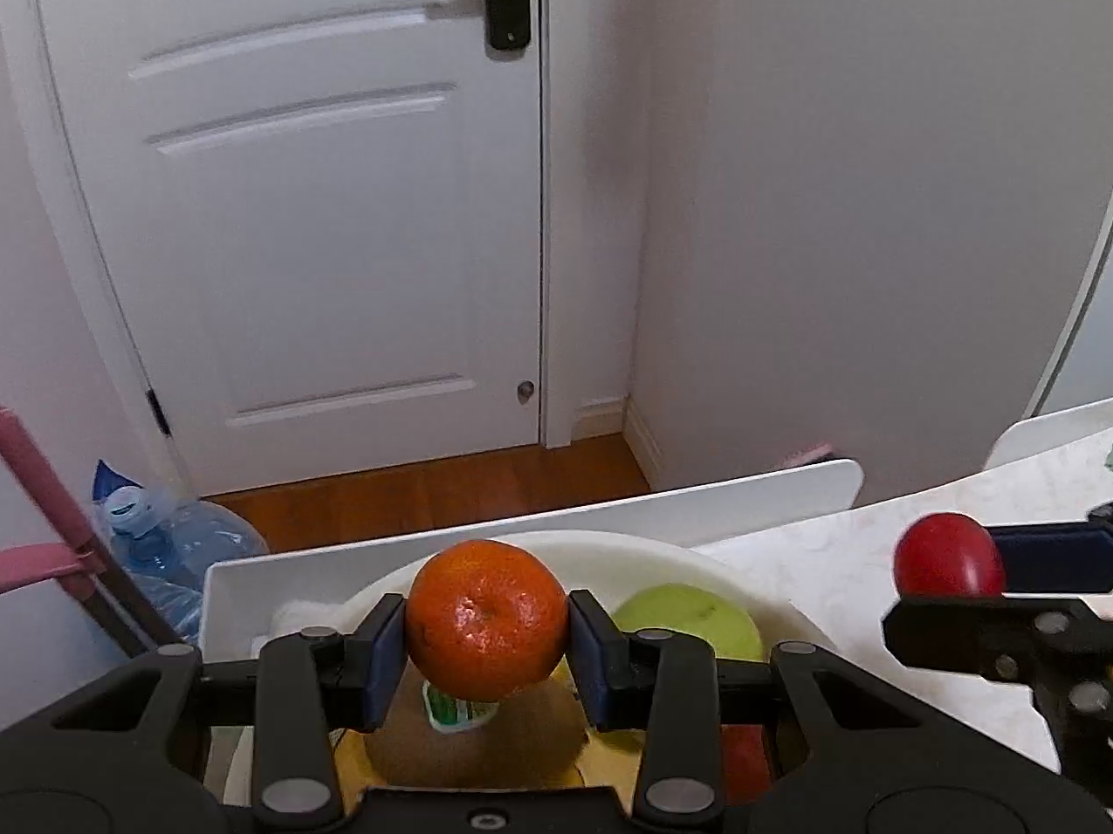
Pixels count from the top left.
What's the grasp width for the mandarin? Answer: about 1.3 inches
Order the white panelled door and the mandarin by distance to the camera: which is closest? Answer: the mandarin
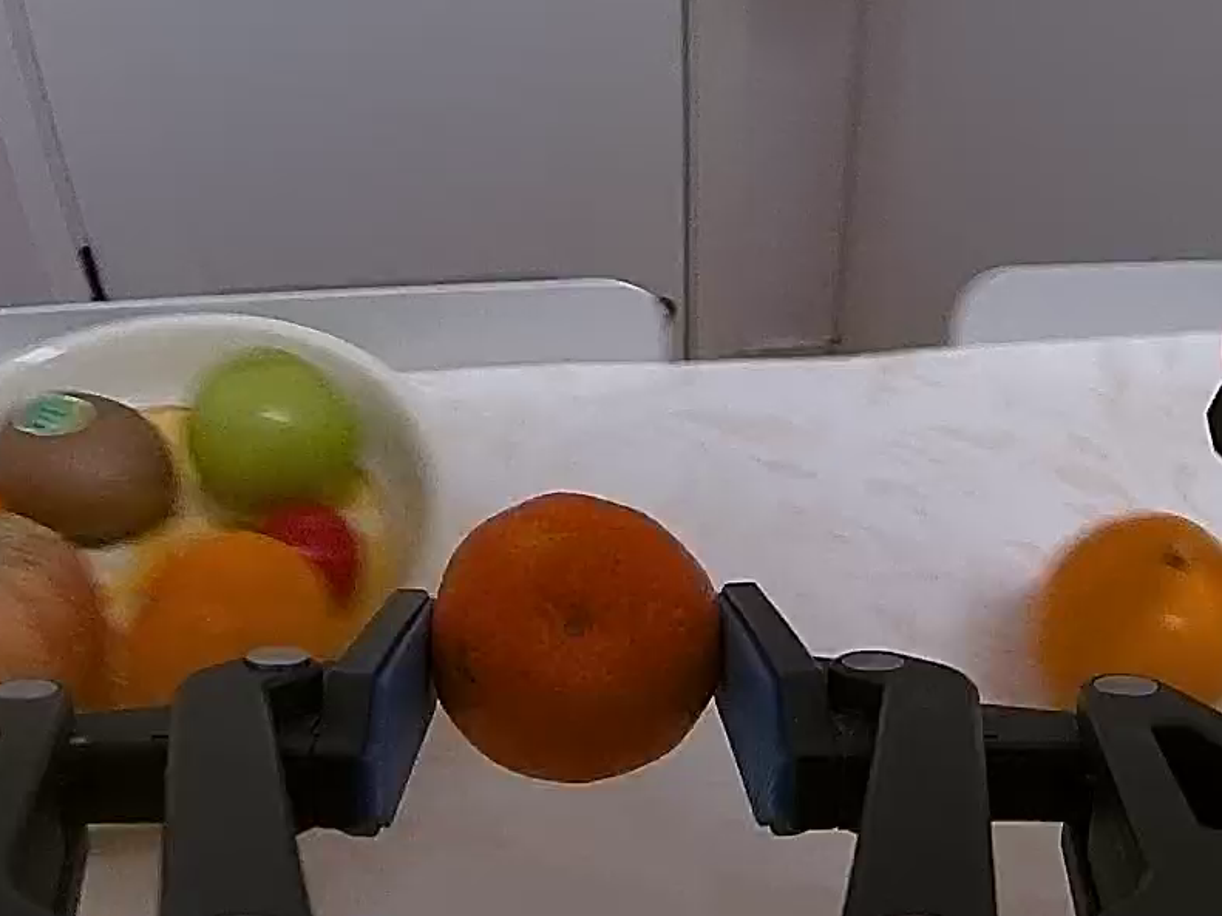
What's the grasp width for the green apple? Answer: about 2.0 inches
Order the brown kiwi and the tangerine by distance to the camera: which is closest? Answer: the tangerine
